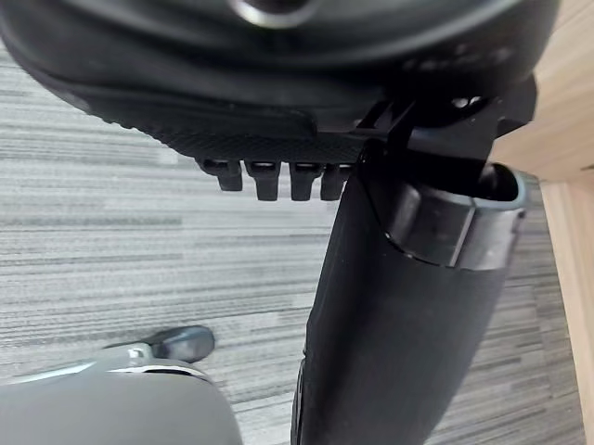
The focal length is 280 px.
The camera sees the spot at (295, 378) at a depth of 59 cm.
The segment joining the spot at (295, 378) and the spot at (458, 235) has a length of 63 cm.
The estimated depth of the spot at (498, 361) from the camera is 75 cm.
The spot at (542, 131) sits 66 cm from the camera.
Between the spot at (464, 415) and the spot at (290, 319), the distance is 51 cm.
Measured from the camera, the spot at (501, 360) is 75 cm away.
